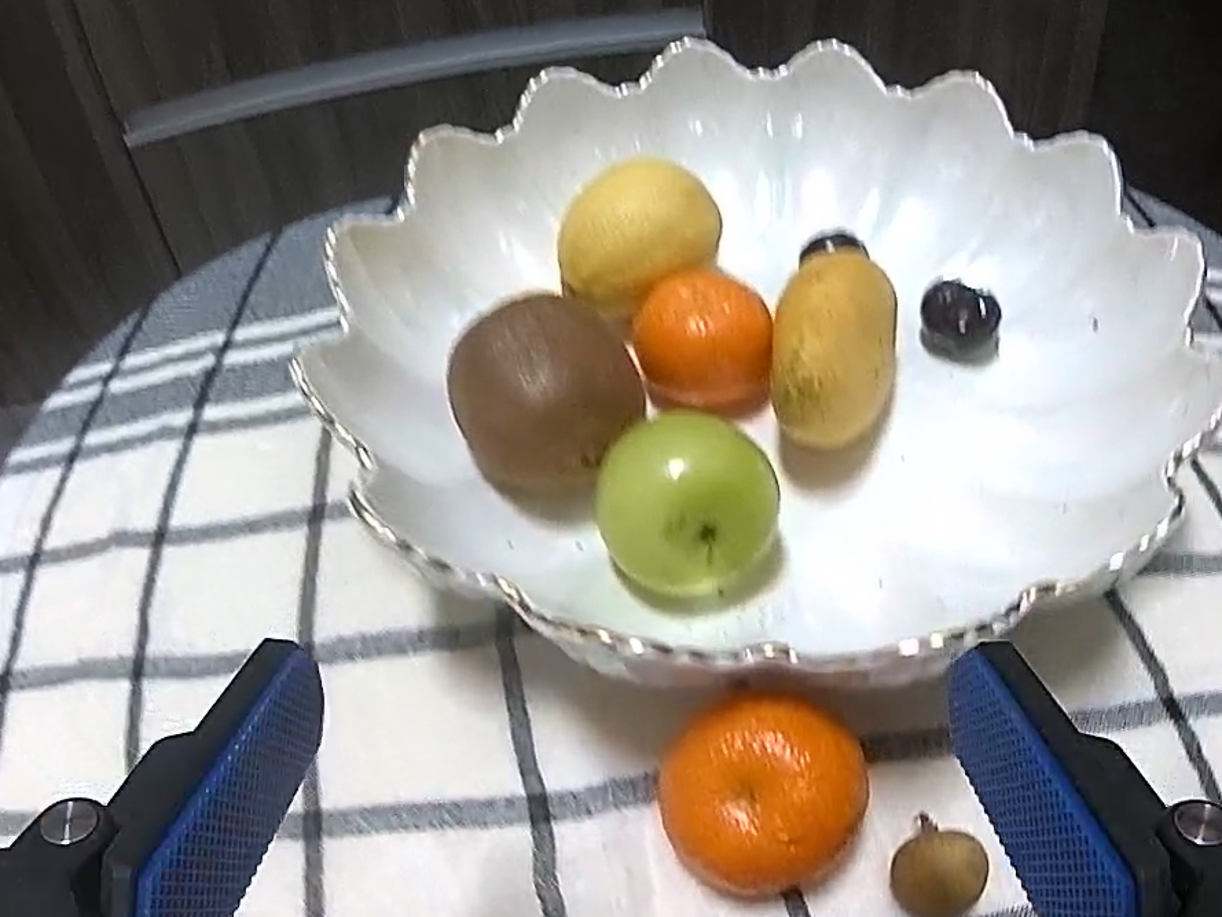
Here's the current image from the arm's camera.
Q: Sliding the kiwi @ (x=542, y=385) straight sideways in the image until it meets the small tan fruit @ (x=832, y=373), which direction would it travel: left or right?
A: right
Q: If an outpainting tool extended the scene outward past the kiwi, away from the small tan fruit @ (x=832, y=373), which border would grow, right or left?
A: left
